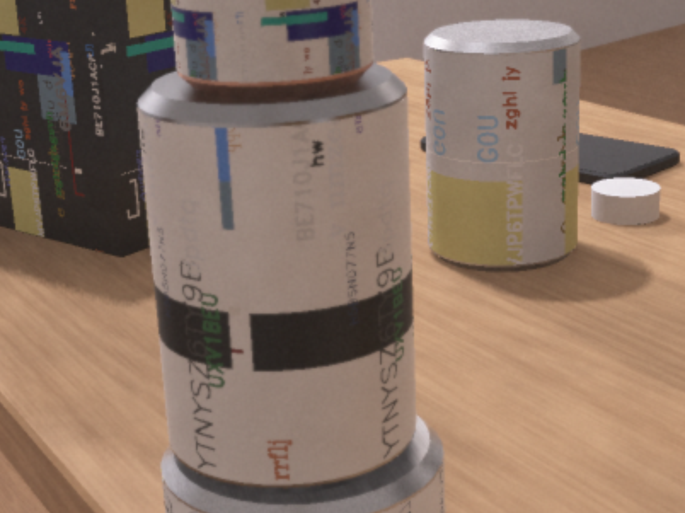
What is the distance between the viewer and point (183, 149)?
34.1cm

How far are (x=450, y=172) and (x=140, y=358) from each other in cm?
17.5

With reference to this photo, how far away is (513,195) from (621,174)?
0.164 m

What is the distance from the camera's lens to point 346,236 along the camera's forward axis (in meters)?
0.347

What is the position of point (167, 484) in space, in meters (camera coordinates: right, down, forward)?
(-0.051, 0.066, 0.385)

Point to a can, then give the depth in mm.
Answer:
(283, 280), 345 mm

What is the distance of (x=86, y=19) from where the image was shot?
0.648 meters

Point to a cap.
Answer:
[626,201]

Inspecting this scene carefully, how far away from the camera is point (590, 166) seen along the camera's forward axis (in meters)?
0.781

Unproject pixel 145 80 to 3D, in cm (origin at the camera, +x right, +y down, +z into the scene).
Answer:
(-10.0, -8.9, 67.4)

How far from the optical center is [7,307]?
62.1 cm

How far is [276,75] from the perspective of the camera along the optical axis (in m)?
0.335

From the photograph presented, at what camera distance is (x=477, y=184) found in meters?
0.623

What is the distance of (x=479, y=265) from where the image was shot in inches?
25.02

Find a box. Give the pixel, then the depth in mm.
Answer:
(41, 34), 673 mm
